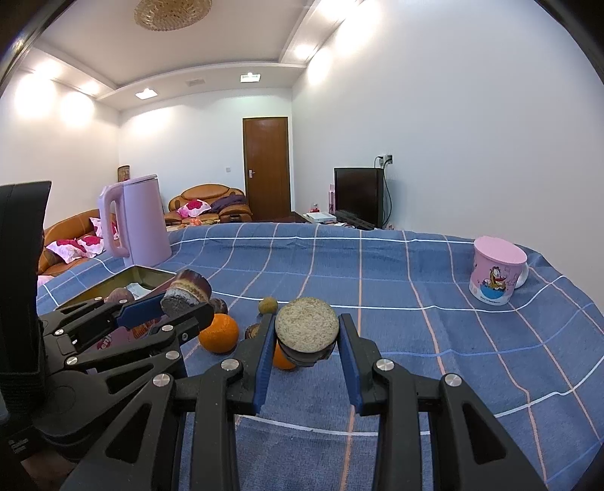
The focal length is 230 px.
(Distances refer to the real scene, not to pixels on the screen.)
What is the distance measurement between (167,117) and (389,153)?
13.572ft

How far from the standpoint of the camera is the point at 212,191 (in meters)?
3.67

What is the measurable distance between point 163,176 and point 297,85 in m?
3.00

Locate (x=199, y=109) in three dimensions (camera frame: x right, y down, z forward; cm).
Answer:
(-198.8, -284.7, 339.2)

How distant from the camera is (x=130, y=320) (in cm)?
12.8

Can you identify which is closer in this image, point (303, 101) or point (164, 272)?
point (164, 272)

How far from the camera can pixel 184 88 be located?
9.678ft

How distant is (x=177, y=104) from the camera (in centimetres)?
320.9

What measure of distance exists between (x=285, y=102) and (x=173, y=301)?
4837 mm

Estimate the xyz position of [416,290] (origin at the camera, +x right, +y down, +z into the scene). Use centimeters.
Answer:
(17.8, 4.8, 33.4)

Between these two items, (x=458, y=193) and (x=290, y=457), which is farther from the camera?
(x=458, y=193)

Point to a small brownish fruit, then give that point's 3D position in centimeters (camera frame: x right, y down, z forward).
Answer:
[268, 305], at (-4.6, 5.8, 29.1)

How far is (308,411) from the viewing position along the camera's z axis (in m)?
0.16

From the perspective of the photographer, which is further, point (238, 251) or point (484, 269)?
point (238, 251)

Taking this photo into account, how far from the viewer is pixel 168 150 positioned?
3.47 m

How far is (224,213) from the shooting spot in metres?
3.21

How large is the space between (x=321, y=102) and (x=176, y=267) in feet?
9.82

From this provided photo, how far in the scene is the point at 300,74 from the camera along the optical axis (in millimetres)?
3093
